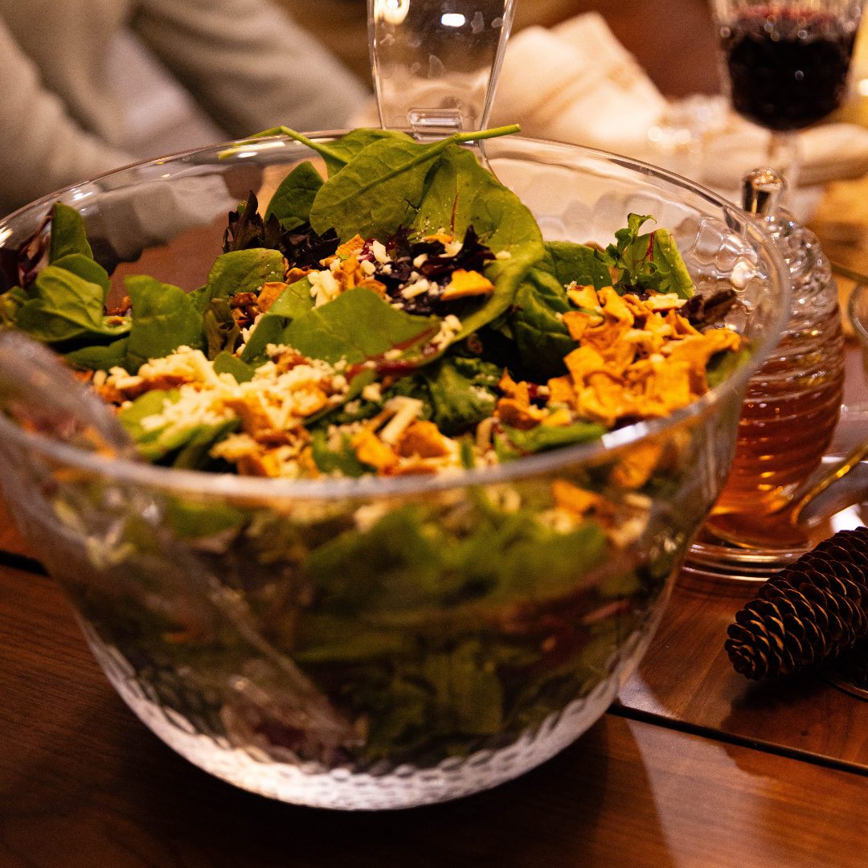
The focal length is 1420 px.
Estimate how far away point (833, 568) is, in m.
0.470
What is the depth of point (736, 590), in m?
0.509
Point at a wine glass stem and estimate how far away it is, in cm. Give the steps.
Pixel: (784, 157)
Edge pixels: (780, 132), (792, 196)
Span in pixels = √((792 − 780)² + (196 − 132)²) = 65 px
Physical span ≈ 3.7 cm
Distance from the camera = focal length × physical span / span in pixels = 1420 × 3.7 / 65 = 80.8 cm
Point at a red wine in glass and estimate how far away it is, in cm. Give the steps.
Pixel: (788, 65)
Edge pixels: (728, 65), (848, 65)
Span in pixels = 848 − 728 = 120 px
Physical span ≈ 6.3 cm
Distance from the camera = focal length × physical span / span in pixels = 1420 × 6.3 / 120 = 74.5 cm
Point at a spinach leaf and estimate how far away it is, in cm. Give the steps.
Pixel: (382, 186)
Edge pixels: (314, 227), (513, 127)
Span in pixels = √((513 − 314)² + (227 − 127)²) = 223 px
Physical span ≈ 7.8 cm
Distance from the camera = focal length × physical span / span in pixels = 1420 × 7.8 / 223 = 49.7 cm
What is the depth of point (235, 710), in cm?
38.4
